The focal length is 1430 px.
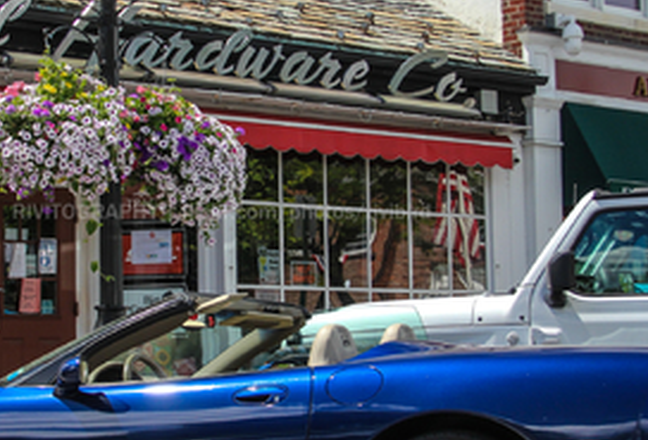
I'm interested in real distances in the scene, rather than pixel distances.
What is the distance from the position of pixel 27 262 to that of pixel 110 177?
14.6ft

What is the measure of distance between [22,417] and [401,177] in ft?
30.4

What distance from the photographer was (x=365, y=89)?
539 inches

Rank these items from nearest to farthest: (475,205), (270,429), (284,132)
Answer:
1. (270,429)
2. (284,132)
3. (475,205)

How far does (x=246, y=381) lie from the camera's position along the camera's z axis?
17.1 ft

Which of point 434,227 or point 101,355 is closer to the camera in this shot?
point 101,355

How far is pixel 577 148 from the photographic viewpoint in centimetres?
1550

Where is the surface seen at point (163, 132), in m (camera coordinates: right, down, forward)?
(-1.00, -0.55, 8.80)

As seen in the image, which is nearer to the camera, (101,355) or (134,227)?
(101,355)

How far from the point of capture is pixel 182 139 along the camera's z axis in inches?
347

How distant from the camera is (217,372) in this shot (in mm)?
5609

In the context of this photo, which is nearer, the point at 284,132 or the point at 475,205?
the point at 284,132

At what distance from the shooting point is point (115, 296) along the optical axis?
8.26 meters

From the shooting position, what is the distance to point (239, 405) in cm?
513

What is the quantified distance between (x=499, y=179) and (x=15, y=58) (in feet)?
19.1

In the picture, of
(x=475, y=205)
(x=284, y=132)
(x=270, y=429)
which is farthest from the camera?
(x=475, y=205)

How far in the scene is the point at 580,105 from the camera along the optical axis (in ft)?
51.3

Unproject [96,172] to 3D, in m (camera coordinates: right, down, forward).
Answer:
(-1.35, -0.28, 8.42)

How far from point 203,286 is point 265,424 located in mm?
7882

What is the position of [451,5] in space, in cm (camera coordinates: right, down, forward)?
(143, -241, 1619)

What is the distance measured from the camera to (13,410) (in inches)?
213

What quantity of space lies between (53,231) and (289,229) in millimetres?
2207

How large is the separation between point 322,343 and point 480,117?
31.4 feet
